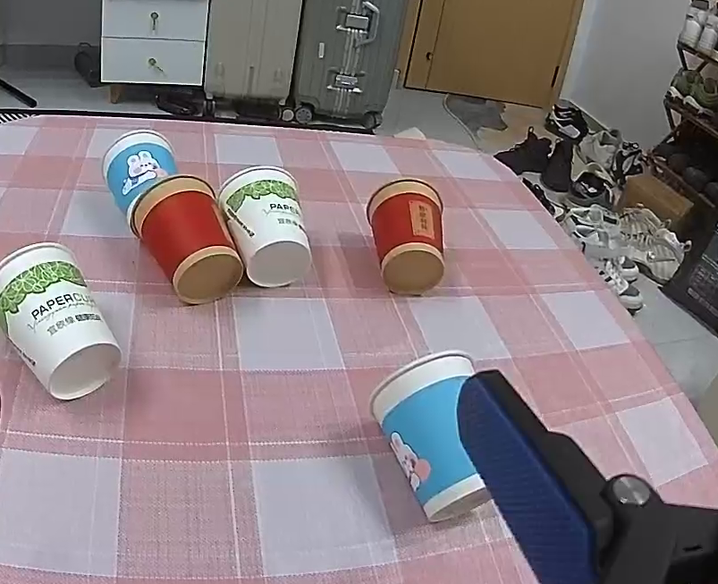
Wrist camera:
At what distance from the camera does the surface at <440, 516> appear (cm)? around 30.8 centimeters
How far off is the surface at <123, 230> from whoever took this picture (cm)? around 45.8 centimeters
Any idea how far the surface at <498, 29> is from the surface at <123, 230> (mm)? around 2449 millimeters
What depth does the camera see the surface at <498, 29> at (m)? around 2.397 meters
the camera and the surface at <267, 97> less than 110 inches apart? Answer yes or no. yes
